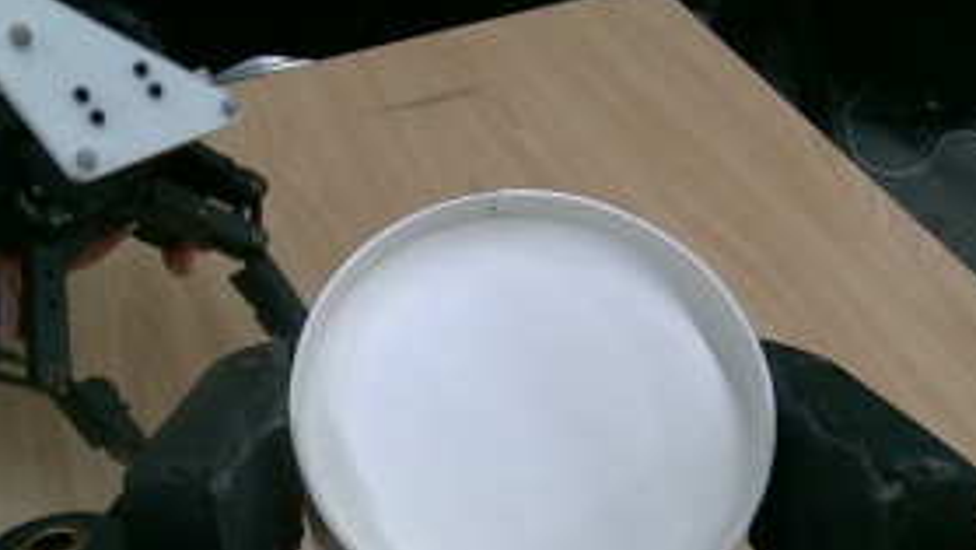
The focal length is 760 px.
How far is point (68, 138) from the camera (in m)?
0.217
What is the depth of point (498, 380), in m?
0.090
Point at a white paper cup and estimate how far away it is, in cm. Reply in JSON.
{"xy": [533, 397], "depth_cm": 8.9}
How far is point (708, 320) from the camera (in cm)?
9.2
